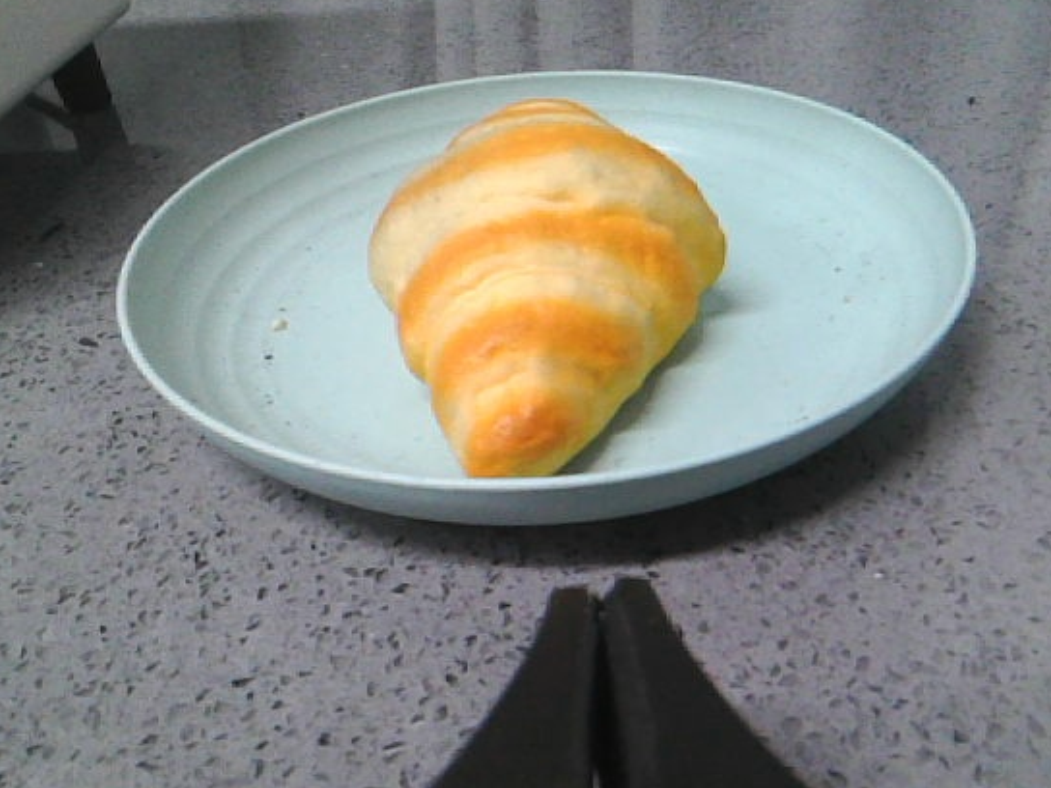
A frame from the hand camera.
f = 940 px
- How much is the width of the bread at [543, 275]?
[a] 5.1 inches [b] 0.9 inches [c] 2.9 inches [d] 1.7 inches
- [c] 2.9 inches
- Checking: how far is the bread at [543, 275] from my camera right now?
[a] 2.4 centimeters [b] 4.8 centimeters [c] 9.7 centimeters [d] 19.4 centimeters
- [d] 19.4 centimeters
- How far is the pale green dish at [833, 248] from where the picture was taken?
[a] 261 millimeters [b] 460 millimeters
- [a] 261 millimeters
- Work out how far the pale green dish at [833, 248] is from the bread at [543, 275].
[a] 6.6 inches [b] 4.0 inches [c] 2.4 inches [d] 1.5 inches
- [b] 4.0 inches
